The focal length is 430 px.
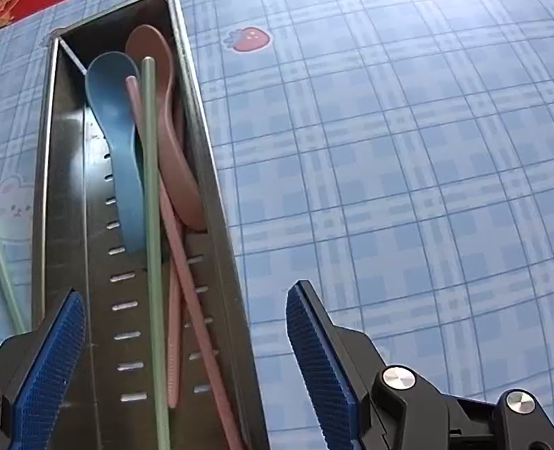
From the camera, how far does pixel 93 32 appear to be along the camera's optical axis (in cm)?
25.4

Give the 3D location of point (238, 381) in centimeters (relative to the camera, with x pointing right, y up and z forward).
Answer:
(-1.2, -5.6, 14.8)

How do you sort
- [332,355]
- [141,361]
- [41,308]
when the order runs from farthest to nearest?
1. [141,361]
2. [41,308]
3. [332,355]

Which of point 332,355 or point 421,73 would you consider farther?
point 421,73

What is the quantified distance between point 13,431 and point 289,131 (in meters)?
0.200

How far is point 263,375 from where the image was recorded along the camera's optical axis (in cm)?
18.5

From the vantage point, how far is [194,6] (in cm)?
29.0

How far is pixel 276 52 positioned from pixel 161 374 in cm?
19.7

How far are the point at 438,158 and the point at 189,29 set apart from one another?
19.1 cm

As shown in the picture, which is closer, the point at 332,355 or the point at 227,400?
the point at 332,355

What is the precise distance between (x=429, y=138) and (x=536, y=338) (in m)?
0.114

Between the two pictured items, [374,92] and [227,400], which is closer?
[227,400]

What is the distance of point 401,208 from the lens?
20.5 cm

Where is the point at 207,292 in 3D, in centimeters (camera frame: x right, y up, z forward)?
(-3.2, -3.2, 20.4)

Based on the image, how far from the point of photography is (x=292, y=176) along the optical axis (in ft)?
0.727

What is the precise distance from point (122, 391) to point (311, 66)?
207 millimetres

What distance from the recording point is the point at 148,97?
0.743ft

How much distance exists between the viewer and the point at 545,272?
0.180 m

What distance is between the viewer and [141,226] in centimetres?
20.7

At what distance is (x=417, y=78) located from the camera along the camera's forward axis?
0.233 m

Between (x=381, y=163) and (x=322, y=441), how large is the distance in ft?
0.440

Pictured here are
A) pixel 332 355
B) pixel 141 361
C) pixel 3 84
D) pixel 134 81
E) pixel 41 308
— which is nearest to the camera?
pixel 332 355

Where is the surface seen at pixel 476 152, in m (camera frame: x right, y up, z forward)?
(0.107, 0.035, 0.210)
